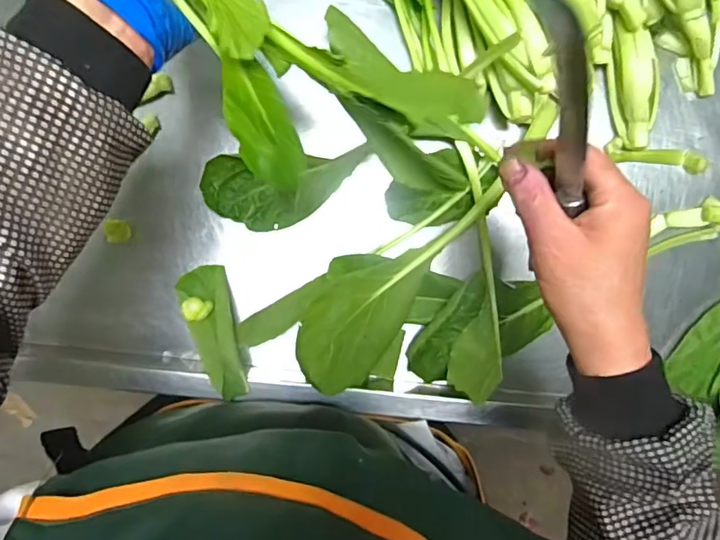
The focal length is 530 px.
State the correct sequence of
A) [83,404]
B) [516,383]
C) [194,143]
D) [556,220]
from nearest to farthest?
[556,220]
[194,143]
[516,383]
[83,404]

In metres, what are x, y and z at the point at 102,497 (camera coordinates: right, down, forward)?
(-0.103, 0.091, 0.211)

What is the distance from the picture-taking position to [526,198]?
297mm

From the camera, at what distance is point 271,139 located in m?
0.31

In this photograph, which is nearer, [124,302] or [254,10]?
[254,10]

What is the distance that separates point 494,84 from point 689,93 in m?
0.20

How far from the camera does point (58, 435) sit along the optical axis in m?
0.39

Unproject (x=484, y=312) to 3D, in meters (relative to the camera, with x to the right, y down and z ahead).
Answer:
(0.110, 0.037, 0.469)

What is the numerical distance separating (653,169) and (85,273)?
53.1cm

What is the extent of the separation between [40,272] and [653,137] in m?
0.50

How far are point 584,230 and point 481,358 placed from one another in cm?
19.9

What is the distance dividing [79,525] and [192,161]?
1.108ft

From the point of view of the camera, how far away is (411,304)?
480 mm

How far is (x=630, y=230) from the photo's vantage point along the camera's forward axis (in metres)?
0.28

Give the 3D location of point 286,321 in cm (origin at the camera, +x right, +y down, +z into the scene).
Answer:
(-6.5, 4.6, 47.3)

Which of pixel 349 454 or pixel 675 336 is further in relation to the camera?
pixel 675 336

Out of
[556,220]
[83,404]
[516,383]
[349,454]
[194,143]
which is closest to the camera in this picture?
[349,454]

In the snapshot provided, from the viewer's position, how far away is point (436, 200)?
48.3 centimetres

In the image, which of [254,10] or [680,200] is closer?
[254,10]

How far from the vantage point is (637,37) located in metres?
0.46

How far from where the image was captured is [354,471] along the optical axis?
0.24 metres

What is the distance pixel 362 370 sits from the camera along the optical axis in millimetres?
470

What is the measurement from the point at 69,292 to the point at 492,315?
38.4cm
